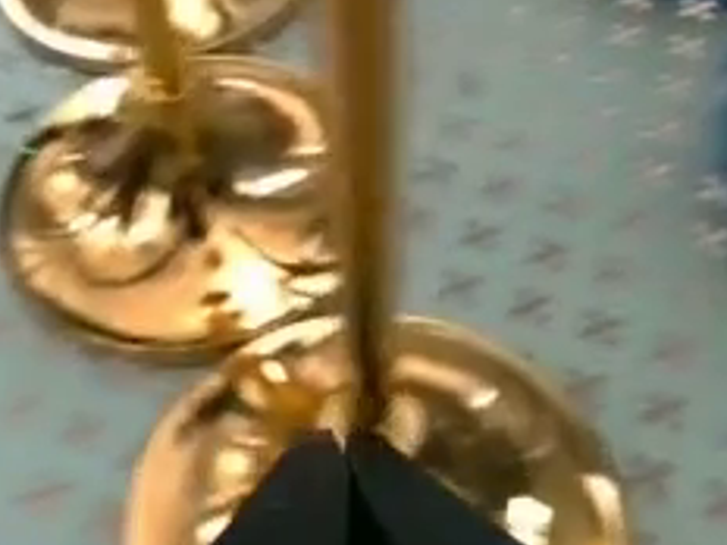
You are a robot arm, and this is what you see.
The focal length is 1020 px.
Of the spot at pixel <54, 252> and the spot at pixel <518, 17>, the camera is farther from the spot at pixel <518, 17>.
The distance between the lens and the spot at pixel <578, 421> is 0.142 meters.
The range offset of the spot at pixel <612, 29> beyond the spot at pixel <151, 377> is 0.046 meters.
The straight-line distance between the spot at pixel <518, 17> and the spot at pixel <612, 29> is 0.018 meters.
